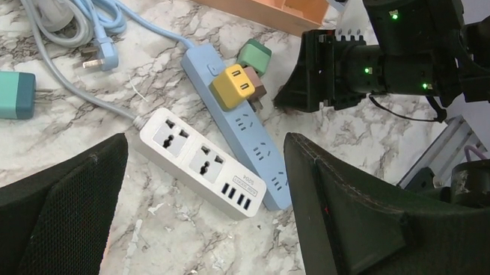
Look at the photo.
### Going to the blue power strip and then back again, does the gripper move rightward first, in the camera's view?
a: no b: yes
b

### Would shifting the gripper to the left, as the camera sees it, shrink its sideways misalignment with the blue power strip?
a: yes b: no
b

